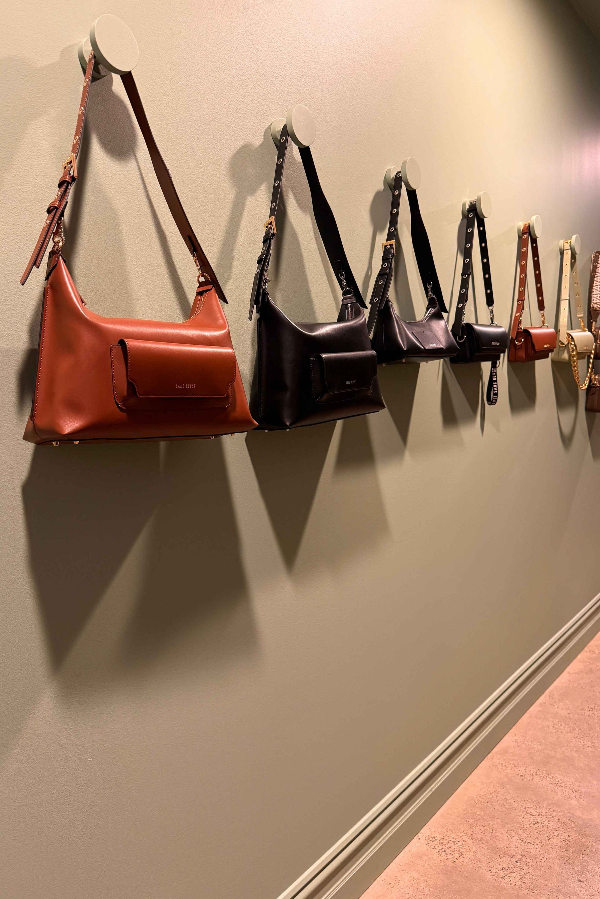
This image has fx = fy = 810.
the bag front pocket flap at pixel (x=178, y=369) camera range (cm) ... 103.2
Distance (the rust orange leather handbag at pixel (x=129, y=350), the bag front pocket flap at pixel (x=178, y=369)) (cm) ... 7.1
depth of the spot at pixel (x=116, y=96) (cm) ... 113.6
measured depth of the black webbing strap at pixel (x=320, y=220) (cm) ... 141.0
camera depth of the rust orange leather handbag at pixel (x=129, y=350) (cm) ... 99.0
